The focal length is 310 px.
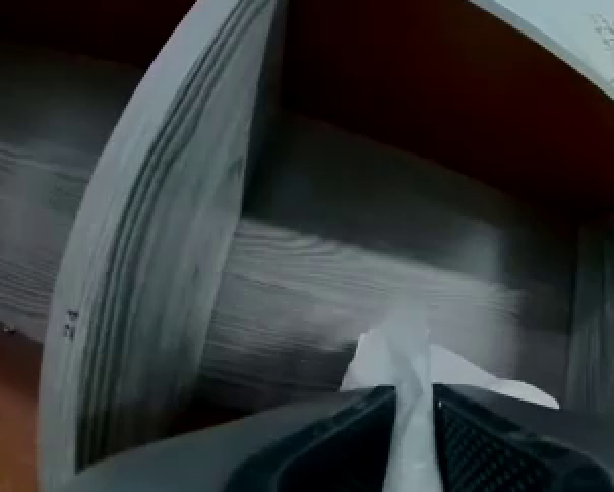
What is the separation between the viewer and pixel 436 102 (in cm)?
15.2

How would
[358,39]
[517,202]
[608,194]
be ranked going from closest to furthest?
1. [358,39]
2. [608,194]
3. [517,202]

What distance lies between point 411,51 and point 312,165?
0.326 ft

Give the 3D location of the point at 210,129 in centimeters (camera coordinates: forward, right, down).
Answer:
(10.4, -3.4, -3.9)

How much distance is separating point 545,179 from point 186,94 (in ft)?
0.75

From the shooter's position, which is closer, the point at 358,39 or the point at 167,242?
the point at 167,242

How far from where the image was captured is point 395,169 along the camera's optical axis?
0.689ft

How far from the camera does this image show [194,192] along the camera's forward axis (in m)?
0.11

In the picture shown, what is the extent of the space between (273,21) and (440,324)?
0.20m

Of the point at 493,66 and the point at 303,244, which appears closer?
the point at 493,66

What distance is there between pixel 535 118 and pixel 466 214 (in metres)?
0.09

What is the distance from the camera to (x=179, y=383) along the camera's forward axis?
14.7 centimetres

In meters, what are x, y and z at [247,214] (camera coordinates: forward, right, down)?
(0.198, -0.038, -0.019)

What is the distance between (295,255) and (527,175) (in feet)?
0.58

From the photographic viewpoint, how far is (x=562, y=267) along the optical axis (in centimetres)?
21.2

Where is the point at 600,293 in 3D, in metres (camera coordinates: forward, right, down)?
(0.181, 0.245, 0.044)

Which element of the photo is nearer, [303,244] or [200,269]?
[200,269]

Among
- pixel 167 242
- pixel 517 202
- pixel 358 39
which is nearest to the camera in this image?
pixel 167 242

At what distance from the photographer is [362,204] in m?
0.20

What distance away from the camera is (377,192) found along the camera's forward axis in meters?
0.21

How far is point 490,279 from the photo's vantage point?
205 millimetres

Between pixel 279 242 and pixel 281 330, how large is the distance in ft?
0.18

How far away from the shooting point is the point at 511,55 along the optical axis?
0.10 meters
